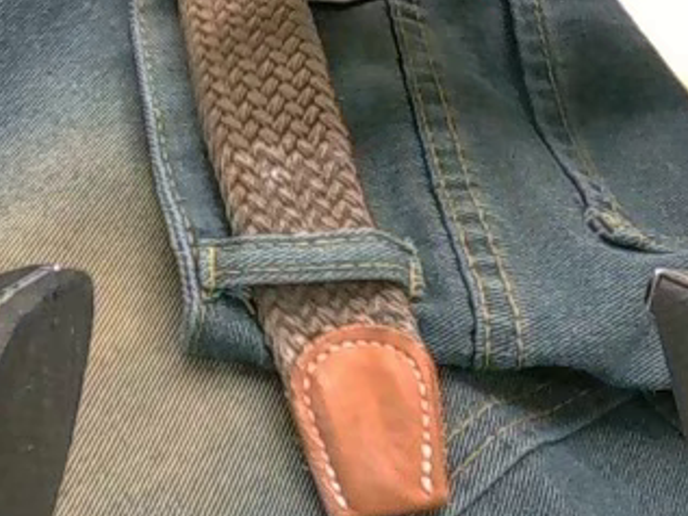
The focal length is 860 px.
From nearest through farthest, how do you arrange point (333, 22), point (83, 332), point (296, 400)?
point (83, 332) < point (296, 400) < point (333, 22)

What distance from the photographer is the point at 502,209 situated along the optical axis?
21.3 cm

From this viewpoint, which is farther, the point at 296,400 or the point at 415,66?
the point at 415,66

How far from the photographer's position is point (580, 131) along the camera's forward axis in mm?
247

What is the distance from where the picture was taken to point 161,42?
0.676ft

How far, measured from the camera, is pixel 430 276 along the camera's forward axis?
192 mm

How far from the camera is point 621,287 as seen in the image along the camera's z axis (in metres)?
0.203

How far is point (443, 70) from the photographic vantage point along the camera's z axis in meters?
0.242

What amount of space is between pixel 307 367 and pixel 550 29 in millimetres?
151

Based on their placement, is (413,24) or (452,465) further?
(413,24)

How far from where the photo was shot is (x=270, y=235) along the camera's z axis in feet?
0.570

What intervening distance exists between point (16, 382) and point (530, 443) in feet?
0.413

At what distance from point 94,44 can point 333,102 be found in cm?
6.0

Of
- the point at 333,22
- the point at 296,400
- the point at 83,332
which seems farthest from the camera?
the point at 333,22

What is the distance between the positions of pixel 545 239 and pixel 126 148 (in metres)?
0.102

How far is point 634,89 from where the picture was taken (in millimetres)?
261

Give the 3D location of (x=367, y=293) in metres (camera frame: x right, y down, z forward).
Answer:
(0.005, 0.007, 0.175)

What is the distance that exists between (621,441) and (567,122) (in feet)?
0.327

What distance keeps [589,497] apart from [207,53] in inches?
5.07

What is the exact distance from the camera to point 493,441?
178 millimetres

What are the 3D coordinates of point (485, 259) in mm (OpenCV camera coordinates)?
(32, 0, 198)

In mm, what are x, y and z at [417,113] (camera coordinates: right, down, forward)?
(19, -38, 227)
